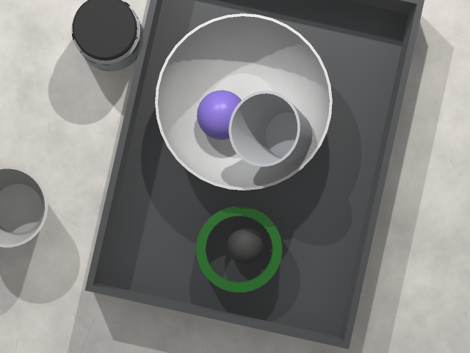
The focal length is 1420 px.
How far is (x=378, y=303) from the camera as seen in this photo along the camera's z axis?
1.646 m

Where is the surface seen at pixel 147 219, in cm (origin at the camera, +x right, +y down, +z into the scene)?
(-10.2, 5.0, 164.7)

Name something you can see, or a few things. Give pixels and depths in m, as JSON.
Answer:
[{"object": "ball", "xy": [217, 113], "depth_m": 1.593}, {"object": "cup", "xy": [269, 129], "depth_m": 1.616}]

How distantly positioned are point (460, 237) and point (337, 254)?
5.73 inches

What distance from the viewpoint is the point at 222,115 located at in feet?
5.223

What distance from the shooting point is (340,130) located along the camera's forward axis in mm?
1652

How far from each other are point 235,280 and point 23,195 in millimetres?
265

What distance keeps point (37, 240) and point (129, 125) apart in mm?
183

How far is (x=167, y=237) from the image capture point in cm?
164.6

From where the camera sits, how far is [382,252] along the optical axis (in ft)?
5.409

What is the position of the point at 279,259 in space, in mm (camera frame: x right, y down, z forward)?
(50, 94, 1597)

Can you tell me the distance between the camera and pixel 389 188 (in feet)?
5.421

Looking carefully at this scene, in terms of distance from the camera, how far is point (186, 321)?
5.395 feet

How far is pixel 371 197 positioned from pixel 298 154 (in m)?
0.105

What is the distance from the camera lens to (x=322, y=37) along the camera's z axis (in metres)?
1.657
